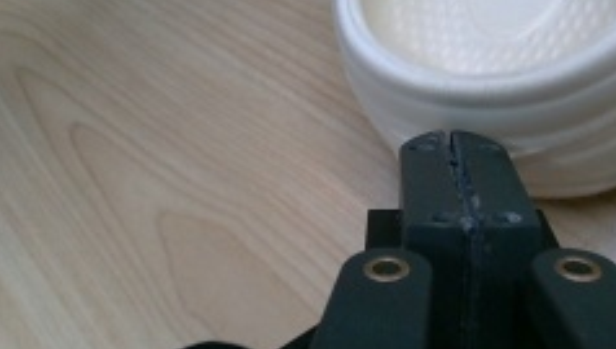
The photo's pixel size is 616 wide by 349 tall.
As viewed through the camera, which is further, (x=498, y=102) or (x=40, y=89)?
(x=40, y=89)

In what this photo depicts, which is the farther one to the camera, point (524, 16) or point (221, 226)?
point (221, 226)

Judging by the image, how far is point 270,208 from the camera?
0.163 meters

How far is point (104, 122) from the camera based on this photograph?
20.6 centimetres

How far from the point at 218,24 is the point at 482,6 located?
4.26 inches

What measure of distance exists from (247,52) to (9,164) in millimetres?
93

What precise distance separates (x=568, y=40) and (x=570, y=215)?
0.043 metres

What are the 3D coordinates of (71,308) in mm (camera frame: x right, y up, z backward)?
(-66, -38, -175)

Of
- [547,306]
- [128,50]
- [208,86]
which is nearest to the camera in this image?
[547,306]

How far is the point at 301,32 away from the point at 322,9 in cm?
1.1

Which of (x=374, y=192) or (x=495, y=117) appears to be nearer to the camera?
(x=495, y=117)

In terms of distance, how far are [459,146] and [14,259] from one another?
15.4 cm

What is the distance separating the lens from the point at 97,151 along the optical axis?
0.659 ft

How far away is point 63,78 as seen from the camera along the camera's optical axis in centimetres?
22.7

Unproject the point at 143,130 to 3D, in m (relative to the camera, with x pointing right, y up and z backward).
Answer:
(-0.053, 0.015, -0.197)

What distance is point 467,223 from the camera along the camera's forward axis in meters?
0.077

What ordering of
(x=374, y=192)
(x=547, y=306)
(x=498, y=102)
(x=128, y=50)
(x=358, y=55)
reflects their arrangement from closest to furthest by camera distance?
(x=547, y=306) → (x=498, y=102) → (x=358, y=55) → (x=374, y=192) → (x=128, y=50)

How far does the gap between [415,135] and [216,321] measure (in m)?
0.074

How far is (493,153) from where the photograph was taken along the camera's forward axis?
92 millimetres

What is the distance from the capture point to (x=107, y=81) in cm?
21.6

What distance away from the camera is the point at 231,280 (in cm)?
15.7

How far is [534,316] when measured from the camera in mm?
68

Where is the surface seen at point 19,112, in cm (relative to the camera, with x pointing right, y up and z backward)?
(-10.5, 2.4, -22.7)
